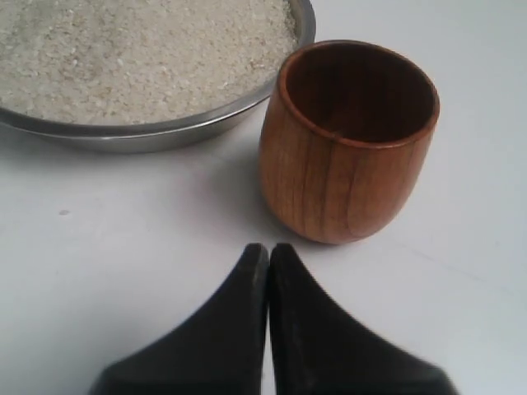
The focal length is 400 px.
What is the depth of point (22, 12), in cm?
25.4
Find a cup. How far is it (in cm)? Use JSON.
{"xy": [346, 173], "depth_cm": 15.5}
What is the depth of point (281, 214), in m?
0.191
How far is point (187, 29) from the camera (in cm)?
24.5
